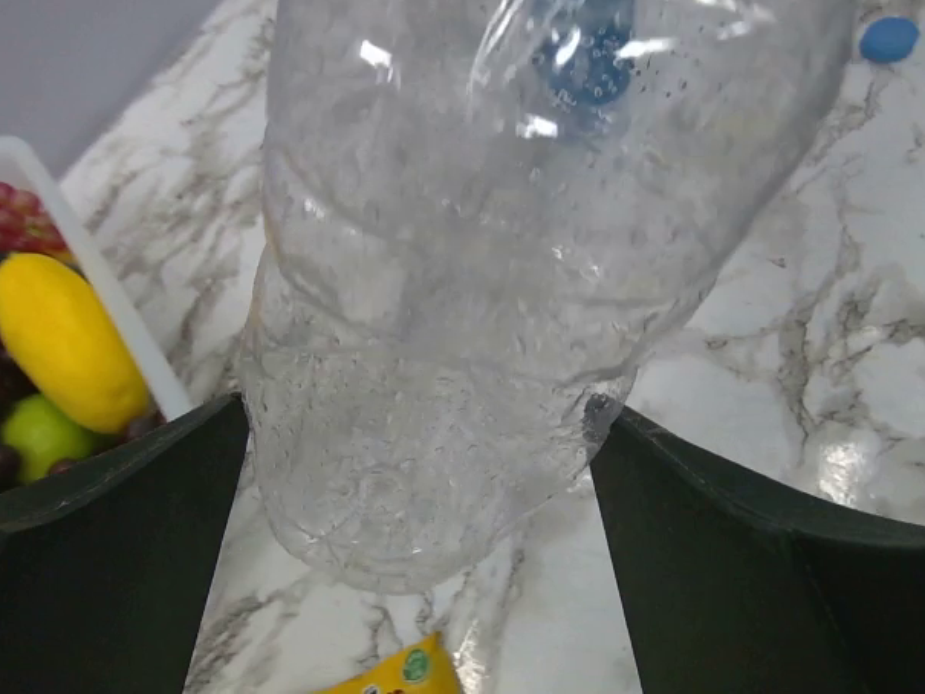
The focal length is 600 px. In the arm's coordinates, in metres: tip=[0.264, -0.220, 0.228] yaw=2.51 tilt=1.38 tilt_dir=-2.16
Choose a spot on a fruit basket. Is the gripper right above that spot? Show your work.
Fruit basket: at (60, 376)
Where the gripper would land: (514, 549)
Error right in the picture ≈ -0.233 m
Error up in the picture ≈ 0.083 m
Picture right, in the arm's axes = (cos(yaw), sin(yaw)) = (cos(2.51), sin(2.51)) = (-0.807, 0.590)
Picture up, in the arm's axes = (-sin(yaw), cos(yaw)) = (-0.590, -0.807)
Move = error right × picture right + error up × picture up = -0.233 × (-0.807, 0.590) + 0.083 × (-0.590, -0.807) = (0.139, -0.204) m
New position = tip + move = (0.264, -0.220) + (0.139, -0.204) = (0.403, -0.424) m
Length of the move = √(0.139² + (-0.204)²) = 0.247 m
Lined up (within 0.02 m)? 0.247 ≥ 0.02, so no
